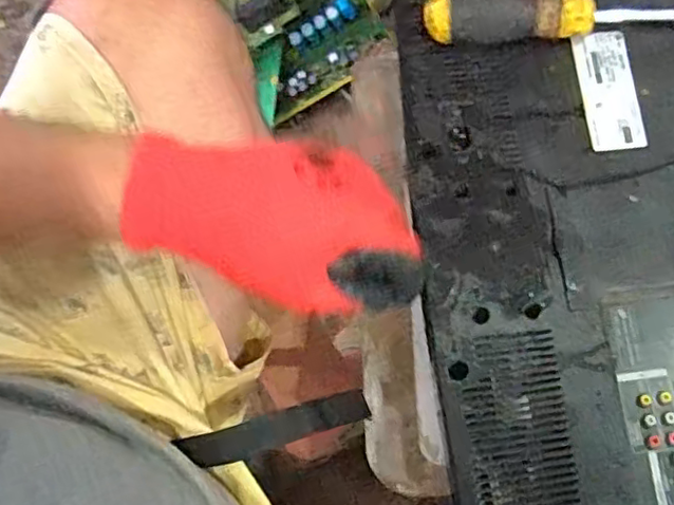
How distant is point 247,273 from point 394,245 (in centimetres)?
8.0

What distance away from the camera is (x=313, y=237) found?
34.6cm

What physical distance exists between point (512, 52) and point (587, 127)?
8.0 centimetres

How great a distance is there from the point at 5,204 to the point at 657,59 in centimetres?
42.8

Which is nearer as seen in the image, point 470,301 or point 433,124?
point 470,301

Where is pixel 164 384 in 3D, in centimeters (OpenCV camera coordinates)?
(-10.9, 8.8, 43.2)

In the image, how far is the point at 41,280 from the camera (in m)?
0.42

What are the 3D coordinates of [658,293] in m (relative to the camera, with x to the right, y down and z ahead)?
(0.222, 0.026, 0.403)

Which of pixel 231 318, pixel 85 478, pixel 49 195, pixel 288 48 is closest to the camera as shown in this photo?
pixel 85 478

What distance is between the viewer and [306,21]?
901 millimetres

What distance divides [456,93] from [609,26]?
127mm

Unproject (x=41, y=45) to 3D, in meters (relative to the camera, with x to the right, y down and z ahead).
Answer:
(-0.170, -0.118, 0.450)

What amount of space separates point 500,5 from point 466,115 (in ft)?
0.27

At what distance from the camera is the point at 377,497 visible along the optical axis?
701 millimetres

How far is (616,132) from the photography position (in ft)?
1.47

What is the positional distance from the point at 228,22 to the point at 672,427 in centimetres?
40.6

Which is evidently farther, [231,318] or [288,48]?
[288,48]

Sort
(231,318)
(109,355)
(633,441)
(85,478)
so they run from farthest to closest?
(231,318) → (109,355) → (633,441) → (85,478)

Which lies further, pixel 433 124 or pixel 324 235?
pixel 433 124

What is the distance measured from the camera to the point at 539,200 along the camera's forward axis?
43.2cm

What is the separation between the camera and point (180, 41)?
16.89 inches

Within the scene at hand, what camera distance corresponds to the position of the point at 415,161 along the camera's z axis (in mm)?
449

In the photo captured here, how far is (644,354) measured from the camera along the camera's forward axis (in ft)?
1.30
